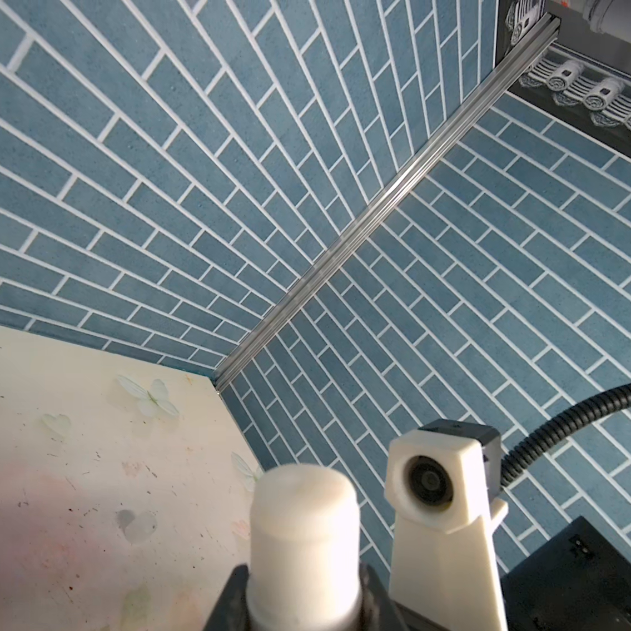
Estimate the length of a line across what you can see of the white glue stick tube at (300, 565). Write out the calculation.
True size ≈ 2.2 cm
Endpoints: (250, 565), (358, 565)
Size in the image = 358 − 250 = 108 px
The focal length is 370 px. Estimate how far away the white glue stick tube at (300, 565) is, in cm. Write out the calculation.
Distance = focal length × true size / size in the image = 370 × 2.2 / 108 = 7.5 cm
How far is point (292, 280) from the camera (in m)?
0.81
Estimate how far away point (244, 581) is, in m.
0.09
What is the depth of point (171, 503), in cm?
50.8
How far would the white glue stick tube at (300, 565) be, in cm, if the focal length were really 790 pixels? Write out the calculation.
Distance = focal length × true size / size in the image = 790 × 2.2 / 108 = 16.1 cm
